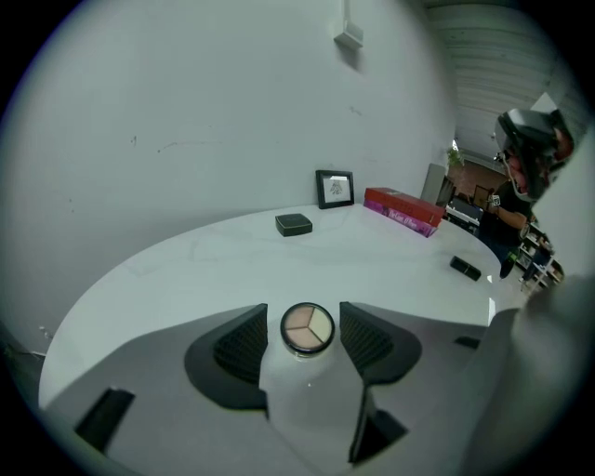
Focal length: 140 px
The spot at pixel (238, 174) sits 12 inches from the camera.
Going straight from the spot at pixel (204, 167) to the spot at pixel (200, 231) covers 6 inches.
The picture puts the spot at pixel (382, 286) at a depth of 7 inches.
